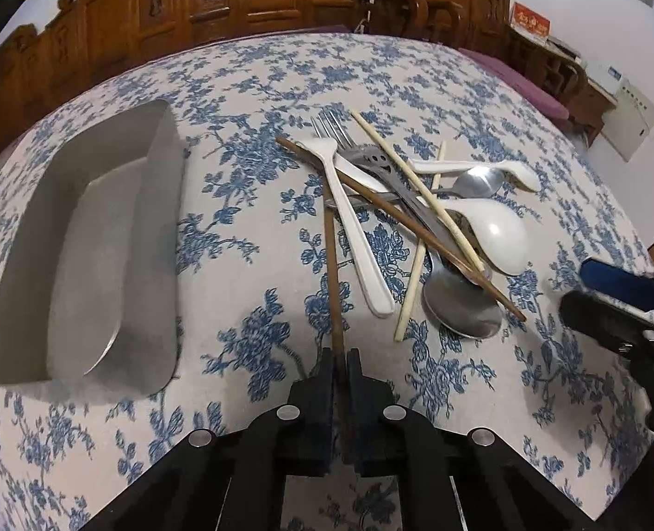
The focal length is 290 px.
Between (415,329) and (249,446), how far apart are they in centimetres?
10.5

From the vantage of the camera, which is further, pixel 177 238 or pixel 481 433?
pixel 177 238

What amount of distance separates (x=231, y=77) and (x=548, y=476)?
1.652 feet

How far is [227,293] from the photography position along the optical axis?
0.147m

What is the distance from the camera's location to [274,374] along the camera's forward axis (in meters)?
0.127

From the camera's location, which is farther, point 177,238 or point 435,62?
point 435,62

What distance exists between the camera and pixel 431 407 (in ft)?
0.394

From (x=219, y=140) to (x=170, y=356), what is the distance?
185mm

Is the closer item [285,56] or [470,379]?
[470,379]

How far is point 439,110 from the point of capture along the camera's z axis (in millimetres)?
275

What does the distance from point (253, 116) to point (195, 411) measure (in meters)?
0.249

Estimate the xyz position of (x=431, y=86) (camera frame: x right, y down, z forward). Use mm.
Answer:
(138, -250, 316)

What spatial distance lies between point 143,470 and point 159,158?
0.176 metres

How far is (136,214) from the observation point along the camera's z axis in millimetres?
110

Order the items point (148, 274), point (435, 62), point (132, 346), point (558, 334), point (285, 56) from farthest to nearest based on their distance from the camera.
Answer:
point (435, 62), point (285, 56), point (558, 334), point (148, 274), point (132, 346)

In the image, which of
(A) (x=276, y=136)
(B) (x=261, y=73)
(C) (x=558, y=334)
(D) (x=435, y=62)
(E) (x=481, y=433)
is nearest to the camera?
(E) (x=481, y=433)

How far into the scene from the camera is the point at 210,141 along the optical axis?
0.723 ft

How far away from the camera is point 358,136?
228mm

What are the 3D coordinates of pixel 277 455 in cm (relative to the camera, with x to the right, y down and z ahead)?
(-1.4, 5.0, 6.3)

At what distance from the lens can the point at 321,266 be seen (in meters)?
0.159

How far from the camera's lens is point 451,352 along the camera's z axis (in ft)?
0.443

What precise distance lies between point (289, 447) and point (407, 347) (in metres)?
0.086

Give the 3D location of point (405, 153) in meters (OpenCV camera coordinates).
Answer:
(0.064, -0.094, 0.219)
